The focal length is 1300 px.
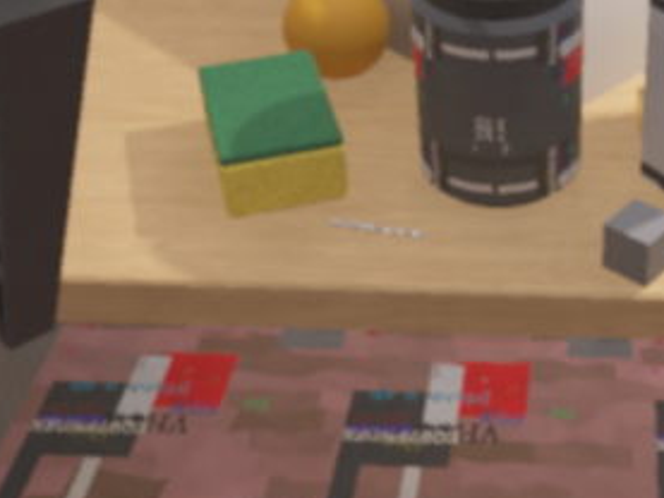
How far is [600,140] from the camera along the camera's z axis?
737 mm

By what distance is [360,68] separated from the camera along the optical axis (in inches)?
31.24

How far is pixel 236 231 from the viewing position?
27.63 inches

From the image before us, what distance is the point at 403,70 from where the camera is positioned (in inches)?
32.20

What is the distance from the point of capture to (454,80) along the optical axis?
2.128ft

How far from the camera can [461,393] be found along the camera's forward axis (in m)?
1.601
